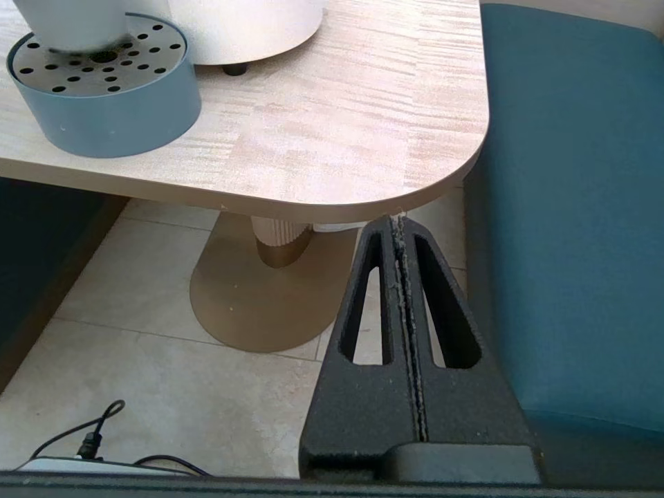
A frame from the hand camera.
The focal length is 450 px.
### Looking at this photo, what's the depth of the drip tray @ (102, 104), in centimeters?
30.1 cm

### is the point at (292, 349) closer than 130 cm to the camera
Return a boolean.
true

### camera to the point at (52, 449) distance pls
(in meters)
0.882 m

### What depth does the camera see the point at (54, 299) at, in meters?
1.029 m

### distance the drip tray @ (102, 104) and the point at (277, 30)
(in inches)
6.5 in

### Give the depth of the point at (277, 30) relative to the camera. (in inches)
15.2 in

